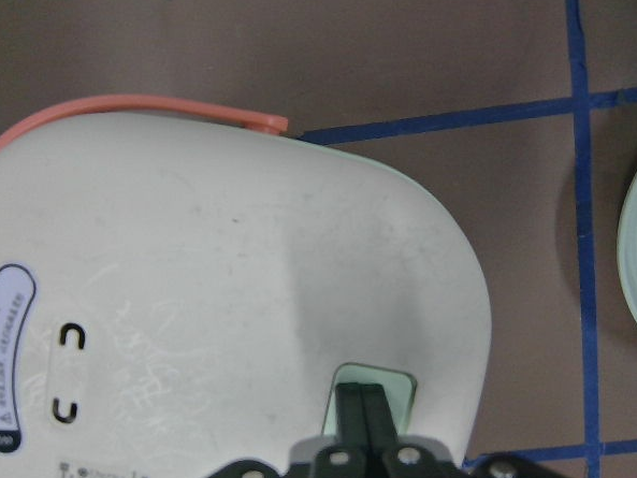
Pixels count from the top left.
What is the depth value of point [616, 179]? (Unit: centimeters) ~31.5 centimeters.
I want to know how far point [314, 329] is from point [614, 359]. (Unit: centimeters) ~28.1 centimeters.
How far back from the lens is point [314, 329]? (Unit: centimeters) ~15.1 centimeters.
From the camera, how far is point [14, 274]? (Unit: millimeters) ~154 millimeters.
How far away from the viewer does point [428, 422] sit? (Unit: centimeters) ~15.7 centimeters.
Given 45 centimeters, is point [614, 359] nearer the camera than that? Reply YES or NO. YES.
